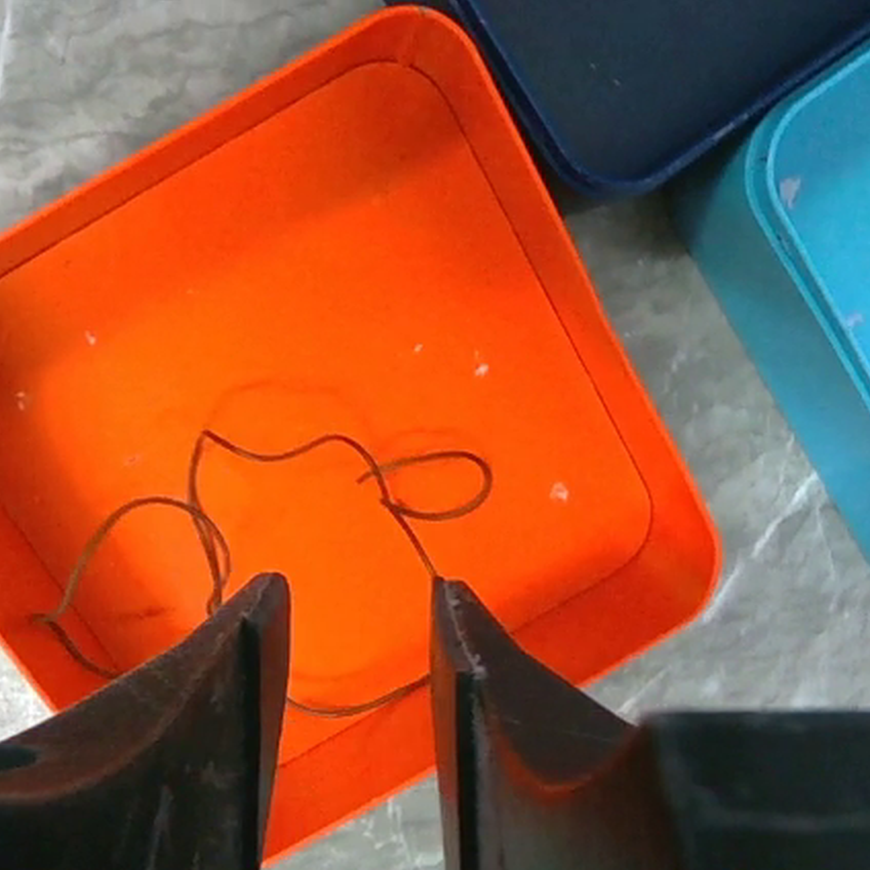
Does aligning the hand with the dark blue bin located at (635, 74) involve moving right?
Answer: yes
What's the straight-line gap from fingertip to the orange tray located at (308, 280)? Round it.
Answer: approx. 6 inches
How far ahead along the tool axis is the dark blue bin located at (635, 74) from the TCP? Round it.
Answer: approx. 7 inches
